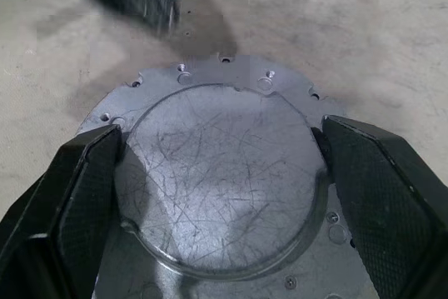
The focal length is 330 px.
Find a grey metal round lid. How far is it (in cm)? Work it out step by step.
Position in the image: (216, 176)
Edges: (190, 274), (242, 88)
Size in pixels = √((242 - 190)² + (274 - 88)²) = 193 px
Physical size ≈ 5.9 cm
Depth = focal length · physical size / size in pixels = 330 · 5.9 / 193 = 10.1 cm
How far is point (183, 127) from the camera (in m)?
0.104
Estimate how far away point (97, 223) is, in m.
0.080
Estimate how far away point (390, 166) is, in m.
0.068
